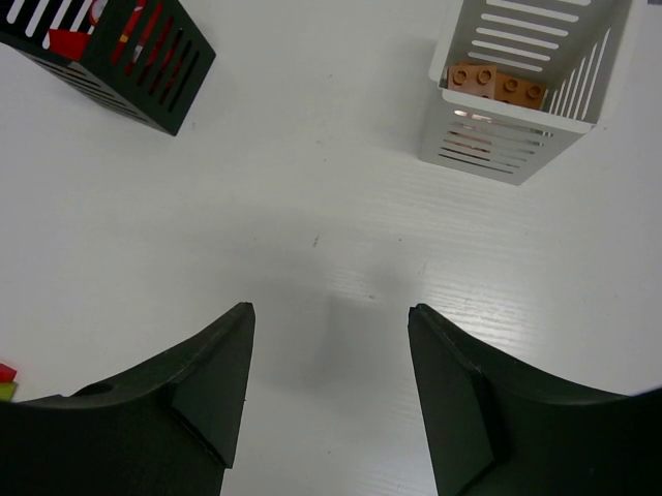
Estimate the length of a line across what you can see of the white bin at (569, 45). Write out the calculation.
Physical size ≈ 8.5 cm
Edge pixels: (434, 55), (616, 101)
Size in pixels = √((616 - 434)² + (101 - 55)²) = 188 px
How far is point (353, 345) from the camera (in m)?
0.29
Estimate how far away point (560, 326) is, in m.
0.28
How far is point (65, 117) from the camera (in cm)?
33.0
